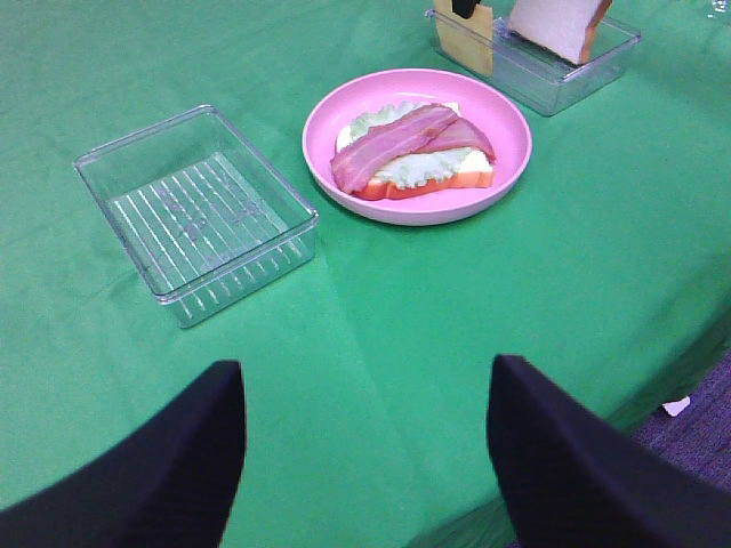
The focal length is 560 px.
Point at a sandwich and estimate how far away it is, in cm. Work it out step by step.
Pixel: (402, 151)
Endpoints: (331, 159), (486, 139)
Size in the image = sqrt((486 - 331)**2 + (159 - 139)**2) = 156 px
Real size ~ 14.5 cm
Distance = focal length * real size / size in the image = 560 * 14.5 / 156 = 52.1 cm
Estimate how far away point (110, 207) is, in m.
0.517
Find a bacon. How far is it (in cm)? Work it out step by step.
Pixel: (432, 128)
Endpoints: (331, 161), (477, 128)
Size in the image = sqrt((477 - 331)**2 + (161 - 128)**2) = 150 px
Real size ~ 14.0 cm
Distance = focal length * real size / size in the image = 560 * 14.0 / 150 = 52.3 cm
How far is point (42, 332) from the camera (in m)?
0.431
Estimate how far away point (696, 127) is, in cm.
56.8
